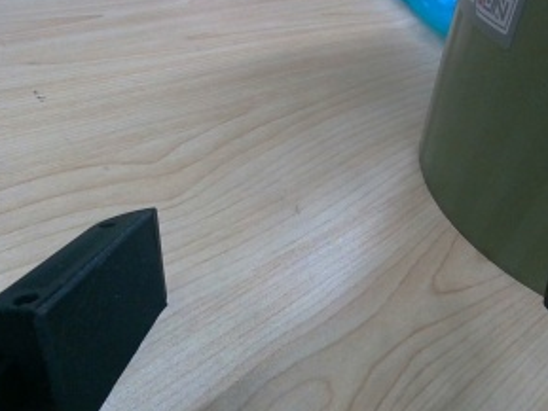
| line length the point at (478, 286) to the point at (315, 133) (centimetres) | 10.7 |
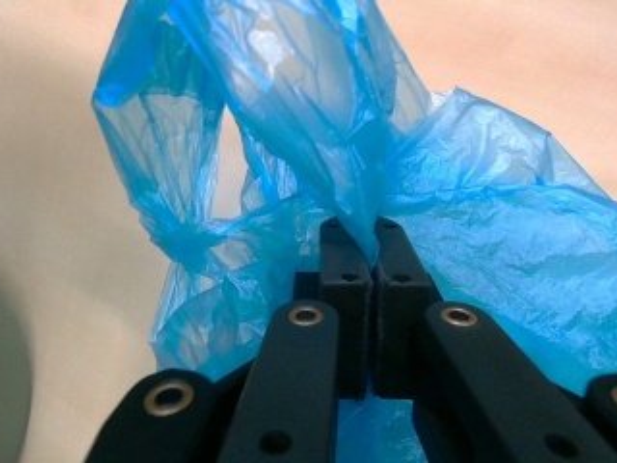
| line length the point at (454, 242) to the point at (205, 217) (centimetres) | 9.5 |
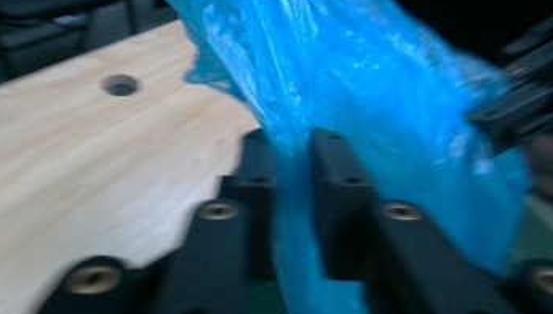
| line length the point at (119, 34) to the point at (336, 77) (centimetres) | 163.6 |
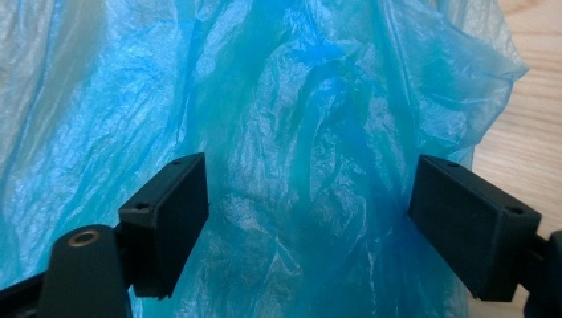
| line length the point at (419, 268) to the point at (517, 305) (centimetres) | 2.5 |
